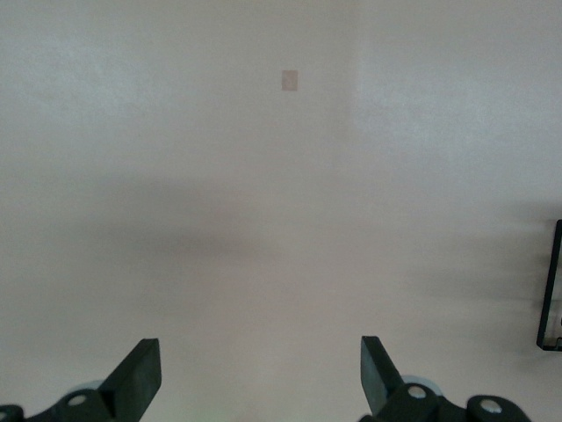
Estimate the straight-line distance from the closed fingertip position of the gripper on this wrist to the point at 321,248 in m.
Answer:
0.41

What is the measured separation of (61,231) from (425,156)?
0.62 m

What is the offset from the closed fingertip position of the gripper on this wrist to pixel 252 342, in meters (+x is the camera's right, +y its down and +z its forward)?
(-0.046, 0.165, 0.442)

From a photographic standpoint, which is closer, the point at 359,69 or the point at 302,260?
the point at 359,69

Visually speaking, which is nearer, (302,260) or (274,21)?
(274,21)

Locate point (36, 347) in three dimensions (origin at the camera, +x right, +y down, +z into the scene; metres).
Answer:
(-0.459, 0.247, 0.627)

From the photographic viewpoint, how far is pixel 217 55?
510 millimetres

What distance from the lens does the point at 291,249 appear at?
56.8 cm

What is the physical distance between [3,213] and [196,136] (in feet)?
1.19

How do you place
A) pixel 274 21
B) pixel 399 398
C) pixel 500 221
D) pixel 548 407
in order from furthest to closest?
pixel 548 407, pixel 500 221, pixel 274 21, pixel 399 398

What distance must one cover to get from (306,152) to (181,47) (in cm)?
24.7

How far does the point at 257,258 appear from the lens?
0.57m

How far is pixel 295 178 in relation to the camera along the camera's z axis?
0.54m

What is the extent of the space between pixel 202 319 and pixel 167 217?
0.19 meters

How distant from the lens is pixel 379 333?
1.944ft

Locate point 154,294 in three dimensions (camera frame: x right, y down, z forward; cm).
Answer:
(-22.8, 14.0, 59.5)

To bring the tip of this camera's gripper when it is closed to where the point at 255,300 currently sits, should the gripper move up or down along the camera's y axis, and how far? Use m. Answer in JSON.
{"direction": "down", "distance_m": 0.085}

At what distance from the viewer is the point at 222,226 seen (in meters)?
0.56

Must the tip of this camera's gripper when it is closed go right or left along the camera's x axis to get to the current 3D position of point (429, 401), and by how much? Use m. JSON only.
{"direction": "right", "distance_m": 0.053}

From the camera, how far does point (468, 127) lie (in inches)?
20.33

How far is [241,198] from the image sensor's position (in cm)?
55.4

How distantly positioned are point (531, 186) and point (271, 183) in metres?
0.41

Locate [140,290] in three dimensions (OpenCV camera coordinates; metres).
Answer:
(-0.252, 0.133, 0.595)

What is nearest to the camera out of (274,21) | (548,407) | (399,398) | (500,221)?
(399,398)

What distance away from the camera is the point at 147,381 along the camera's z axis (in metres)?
0.14

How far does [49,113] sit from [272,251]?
0.42m

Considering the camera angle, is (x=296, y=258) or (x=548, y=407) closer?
(x=296, y=258)
